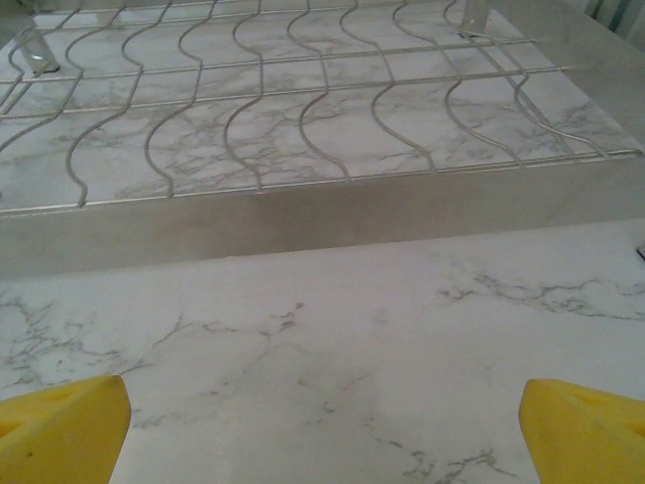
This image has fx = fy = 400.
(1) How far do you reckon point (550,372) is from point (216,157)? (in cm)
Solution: 21.3 centimetres
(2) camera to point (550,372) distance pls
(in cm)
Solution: 15.4 centimetres
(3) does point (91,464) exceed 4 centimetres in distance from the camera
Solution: yes
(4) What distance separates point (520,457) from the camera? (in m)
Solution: 0.135 metres
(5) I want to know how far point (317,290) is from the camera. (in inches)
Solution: 7.2 inches
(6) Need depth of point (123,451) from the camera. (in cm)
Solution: 14.1 centimetres
